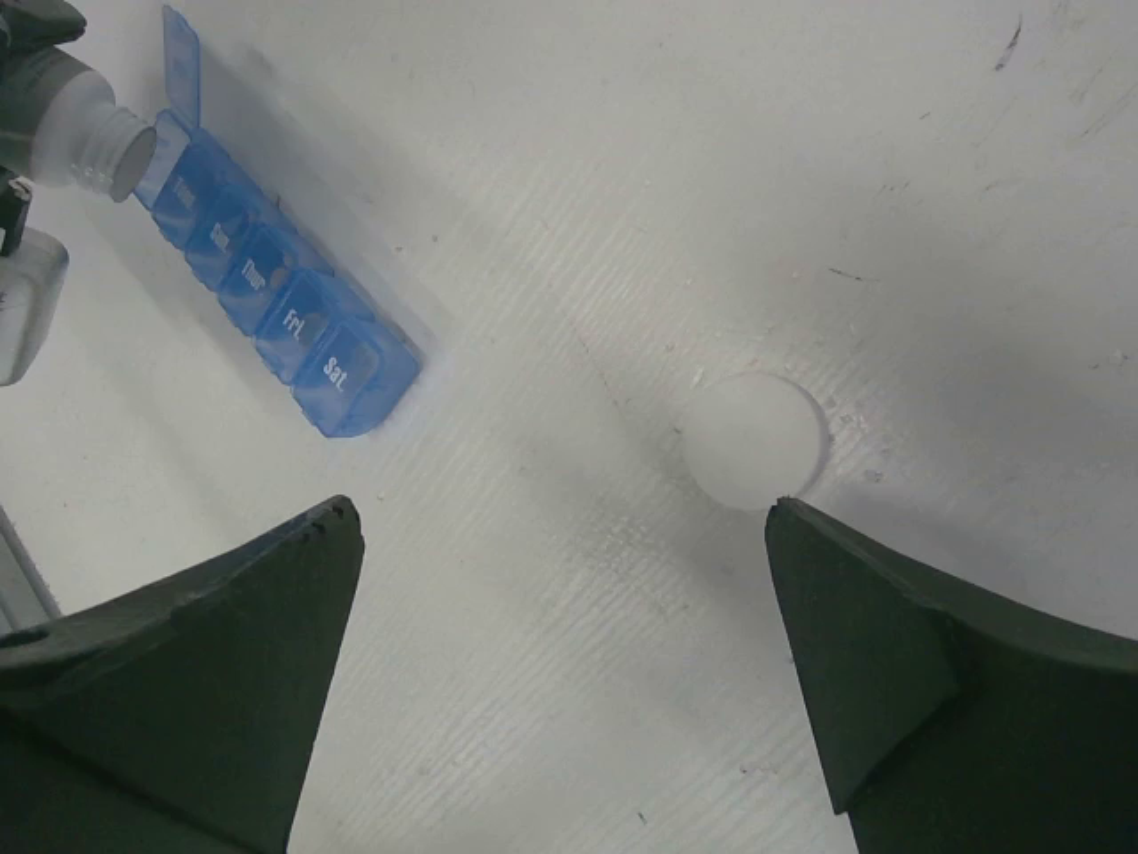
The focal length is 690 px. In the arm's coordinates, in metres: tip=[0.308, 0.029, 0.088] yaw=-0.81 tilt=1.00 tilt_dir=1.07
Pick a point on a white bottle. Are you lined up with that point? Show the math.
White bottle: at (64, 134)
Going straight down, the gripper lands at: (664, 500)
Gap right in the picture ≈ -0.211 m
Gap up in the picture ≈ 0.132 m
Picture right, in the arm's axes = (cos(yaw), sin(yaw)) = (cos(-0.81), sin(-0.81)) = (0.689, -0.724)
Picture up, in the arm's axes = (-sin(yaw), cos(yaw)) = (0.724, 0.689)
Move = gap right · picture right + gap up · picture up = -0.211 · (0.689, -0.724) + 0.132 · (0.724, 0.689) = (-0.050, 0.244) m
New position = tip + move = (0.308, 0.029) + (-0.050, 0.244) = (0.258, 0.273) m
Distance to move = √((-0.050)² + 0.244²) = 0.249 m
Lined up (within 0.02 m)? 0.249 ≥ 0.02, so no
